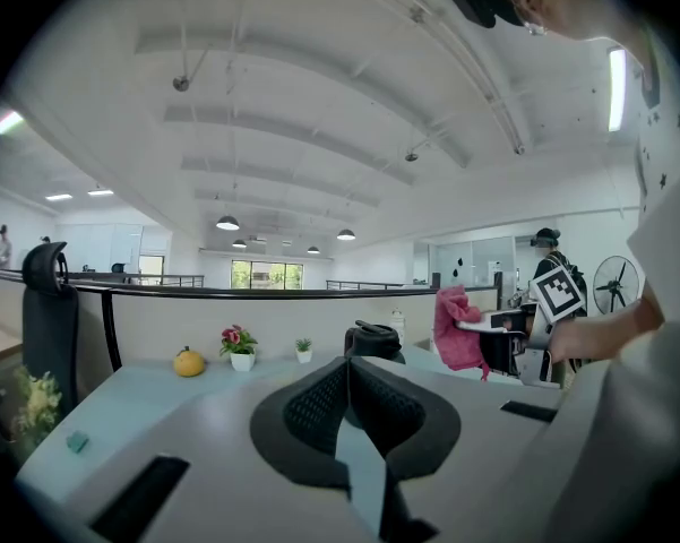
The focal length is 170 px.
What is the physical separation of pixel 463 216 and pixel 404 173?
179.6 centimetres

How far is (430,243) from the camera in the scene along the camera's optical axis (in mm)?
5024

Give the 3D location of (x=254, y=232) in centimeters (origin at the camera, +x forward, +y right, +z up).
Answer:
(553.0, -300.0, 136.5)

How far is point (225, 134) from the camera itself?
7.445 ft

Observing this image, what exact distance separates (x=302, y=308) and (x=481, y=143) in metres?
3.98

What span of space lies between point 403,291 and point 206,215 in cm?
635.3

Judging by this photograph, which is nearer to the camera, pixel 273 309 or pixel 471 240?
pixel 273 309

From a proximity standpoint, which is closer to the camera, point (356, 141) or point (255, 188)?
point (356, 141)

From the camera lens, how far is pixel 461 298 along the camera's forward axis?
0.23m

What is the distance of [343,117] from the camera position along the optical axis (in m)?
2.23

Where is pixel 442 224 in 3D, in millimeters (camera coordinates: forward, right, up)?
(3421, 2319, 1069)

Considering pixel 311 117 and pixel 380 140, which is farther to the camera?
pixel 380 140

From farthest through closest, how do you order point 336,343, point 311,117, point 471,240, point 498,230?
point 471,240 > point 498,230 > point 311,117 > point 336,343

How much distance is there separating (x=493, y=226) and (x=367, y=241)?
11.947 feet

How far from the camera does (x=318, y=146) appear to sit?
2.77m

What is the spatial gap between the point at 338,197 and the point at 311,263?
7.418 ft

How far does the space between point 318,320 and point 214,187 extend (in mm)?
5029

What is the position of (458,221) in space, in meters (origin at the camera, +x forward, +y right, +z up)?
(3.098, 2.516, 1.079)

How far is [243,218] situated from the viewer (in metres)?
5.19

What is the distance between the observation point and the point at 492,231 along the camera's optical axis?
11.581 ft

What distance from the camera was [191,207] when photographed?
3946 mm

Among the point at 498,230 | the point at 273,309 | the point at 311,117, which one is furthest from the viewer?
the point at 498,230

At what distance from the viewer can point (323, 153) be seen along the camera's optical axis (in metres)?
3.13
